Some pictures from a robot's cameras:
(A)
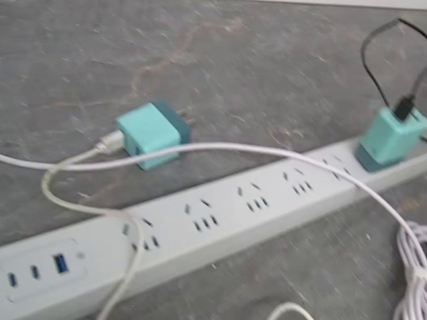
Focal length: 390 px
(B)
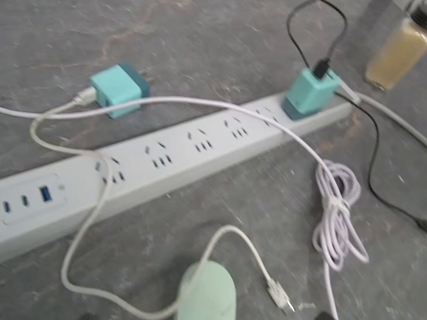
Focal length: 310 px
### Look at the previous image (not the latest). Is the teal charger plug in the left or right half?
right

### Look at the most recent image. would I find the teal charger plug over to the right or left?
right

